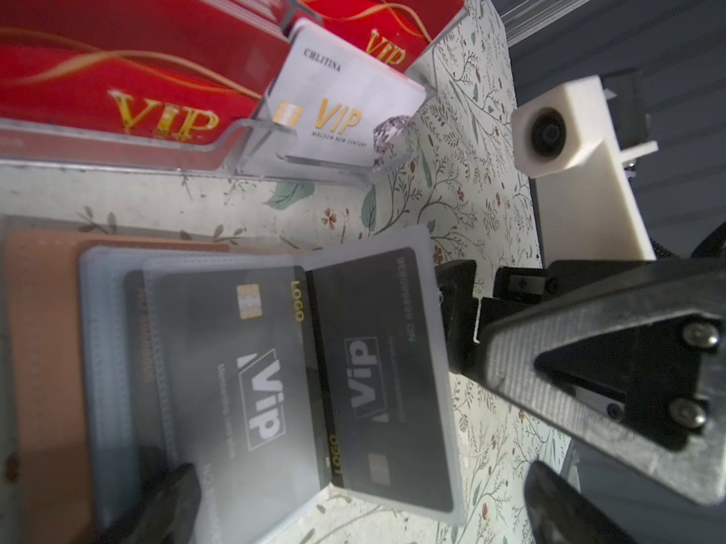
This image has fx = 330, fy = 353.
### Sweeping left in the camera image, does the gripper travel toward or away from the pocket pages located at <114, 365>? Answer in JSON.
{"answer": "toward"}

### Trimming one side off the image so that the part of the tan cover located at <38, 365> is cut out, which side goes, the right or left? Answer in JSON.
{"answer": "left"}

